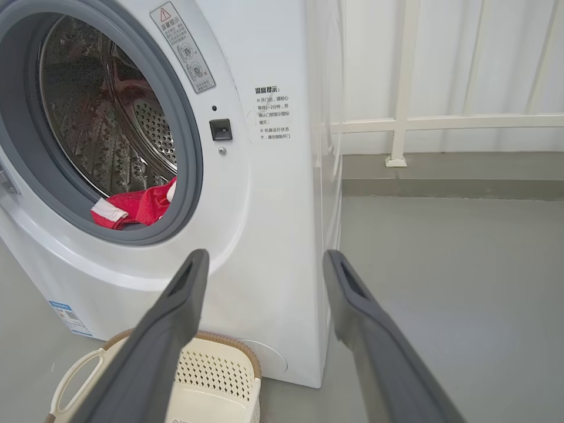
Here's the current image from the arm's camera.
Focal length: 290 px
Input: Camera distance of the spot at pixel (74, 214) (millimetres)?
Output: 443 millimetres
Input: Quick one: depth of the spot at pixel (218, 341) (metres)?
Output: 0.464 metres
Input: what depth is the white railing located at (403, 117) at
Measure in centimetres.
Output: 114.9 centimetres
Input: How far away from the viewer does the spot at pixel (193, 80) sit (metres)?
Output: 0.294 metres
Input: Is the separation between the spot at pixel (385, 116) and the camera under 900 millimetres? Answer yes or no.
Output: no
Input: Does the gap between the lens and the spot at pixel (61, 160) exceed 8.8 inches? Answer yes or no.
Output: yes
